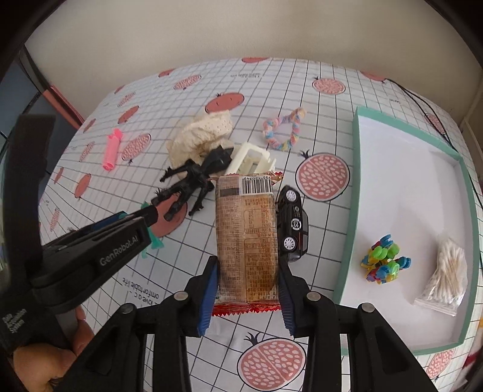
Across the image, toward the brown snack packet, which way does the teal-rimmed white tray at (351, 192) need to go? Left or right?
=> Left.
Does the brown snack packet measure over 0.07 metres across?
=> No.
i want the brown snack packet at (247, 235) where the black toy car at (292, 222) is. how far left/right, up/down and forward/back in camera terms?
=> Right 0.039 metres, then up 0.005 metres, then forward 0.045 metres.
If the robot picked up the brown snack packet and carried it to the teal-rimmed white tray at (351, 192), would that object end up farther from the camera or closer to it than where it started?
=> Farther.
